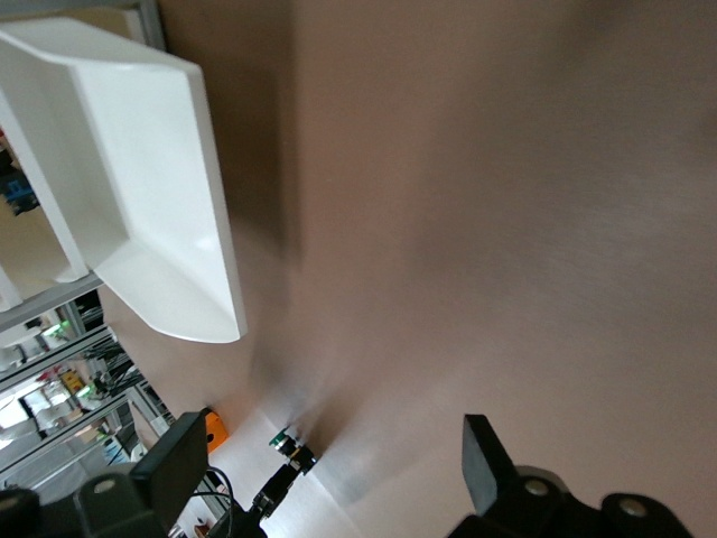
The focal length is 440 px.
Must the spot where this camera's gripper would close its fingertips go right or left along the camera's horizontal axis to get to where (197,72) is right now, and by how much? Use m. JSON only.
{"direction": "left", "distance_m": 0.094}

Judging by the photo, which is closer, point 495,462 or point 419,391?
point 495,462

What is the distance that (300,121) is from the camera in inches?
13.84

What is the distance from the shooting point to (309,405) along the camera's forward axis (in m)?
0.60

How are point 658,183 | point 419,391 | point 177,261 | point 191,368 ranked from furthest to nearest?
point 191,368
point 177,261
point 419,391
point 658,183

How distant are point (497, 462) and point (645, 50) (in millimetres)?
182

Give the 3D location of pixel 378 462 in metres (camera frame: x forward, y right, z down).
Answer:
(0.539, 0.020, 0.235)

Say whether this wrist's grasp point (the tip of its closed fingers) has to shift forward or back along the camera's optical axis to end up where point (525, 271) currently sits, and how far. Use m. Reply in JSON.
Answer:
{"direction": "forward", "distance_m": 0.109}

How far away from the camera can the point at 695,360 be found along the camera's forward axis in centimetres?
22.8

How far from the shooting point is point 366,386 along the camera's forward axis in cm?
47.3

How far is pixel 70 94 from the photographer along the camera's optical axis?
43.8 cm

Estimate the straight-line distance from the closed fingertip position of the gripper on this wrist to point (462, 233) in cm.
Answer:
17.6

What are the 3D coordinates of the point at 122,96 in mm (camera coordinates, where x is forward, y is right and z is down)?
(384, -214, -158)

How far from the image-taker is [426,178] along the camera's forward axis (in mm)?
293

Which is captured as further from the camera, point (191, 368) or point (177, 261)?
point (191, 368)

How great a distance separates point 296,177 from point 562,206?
23.3 centimetres

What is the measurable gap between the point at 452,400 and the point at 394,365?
0.209 feet

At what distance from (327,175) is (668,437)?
0.30 metres

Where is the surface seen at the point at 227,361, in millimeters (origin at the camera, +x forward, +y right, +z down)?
(767, -237, 155)

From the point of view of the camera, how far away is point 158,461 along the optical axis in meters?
0.12

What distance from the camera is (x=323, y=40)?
298 millimetres

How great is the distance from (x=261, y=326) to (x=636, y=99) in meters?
0.50

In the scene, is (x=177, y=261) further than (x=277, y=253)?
Yes

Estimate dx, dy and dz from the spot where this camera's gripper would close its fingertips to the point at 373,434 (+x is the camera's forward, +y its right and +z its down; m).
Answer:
(0.349, 0.024, 0.128)

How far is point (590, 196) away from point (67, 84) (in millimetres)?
486

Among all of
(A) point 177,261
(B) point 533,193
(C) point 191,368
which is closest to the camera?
(B) point 533,193

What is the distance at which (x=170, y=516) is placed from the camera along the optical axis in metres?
0.12
